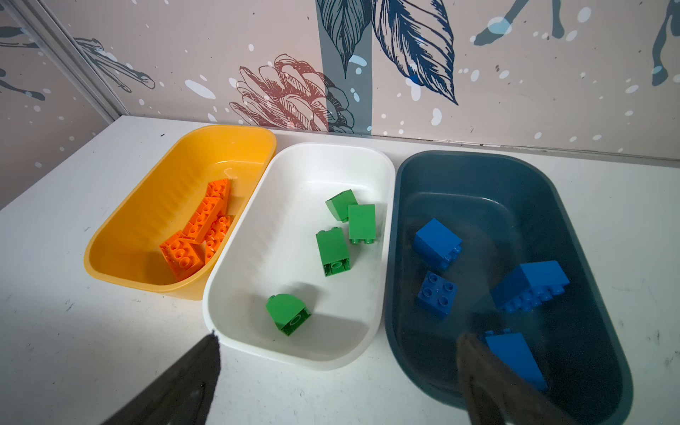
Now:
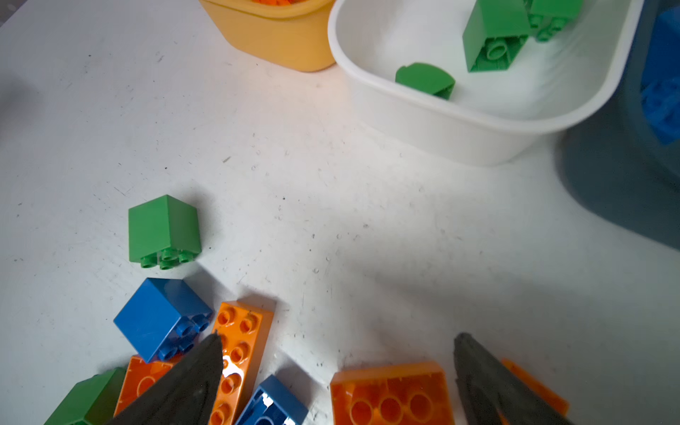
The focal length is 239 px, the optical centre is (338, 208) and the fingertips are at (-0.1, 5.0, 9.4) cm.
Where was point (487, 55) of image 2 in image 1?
[332, 267]
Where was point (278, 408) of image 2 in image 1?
out of view
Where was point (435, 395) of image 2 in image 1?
out of view
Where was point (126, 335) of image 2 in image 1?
out of view
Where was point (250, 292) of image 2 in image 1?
out of view
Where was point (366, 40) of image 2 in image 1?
[241, 283]
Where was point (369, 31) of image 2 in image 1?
[243, 275]
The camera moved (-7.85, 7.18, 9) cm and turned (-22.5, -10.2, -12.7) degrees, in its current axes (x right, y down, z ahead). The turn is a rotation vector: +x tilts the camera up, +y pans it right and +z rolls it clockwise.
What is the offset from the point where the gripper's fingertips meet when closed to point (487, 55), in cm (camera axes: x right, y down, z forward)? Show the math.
Same point in image 1: (332, 267)
Lens distortion: small, but non-square pixels can throw off triangulation
Depth ≈ 18.9 cm
Right of the camera ≈ 11.8 cm
Down from the camera ≈ -11.4 cm
From the fingertips = (right, down, depth) - fingertips = (11.8, -11.4, 18.9) - (-0.1, 5.0, 9.4) = (11.9, -16.4, 9.5) cm
Between the fingers? no
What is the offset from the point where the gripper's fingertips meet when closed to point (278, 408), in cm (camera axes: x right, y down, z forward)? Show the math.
Same point in image 1: out of view, so can't triangulate
Depth ≈ 14.1 cm
Right of the camera ≈ -3.6 cm
Down from the camera ≈ 11.1 cm
From the fingertips = (right, down, depth) - fingertips = (-3.6, 11.1, 14.1) - (-0.1, 5.0, 9.4) = (-3.5, 6.1, 4.7) cm
Between the fingers? no
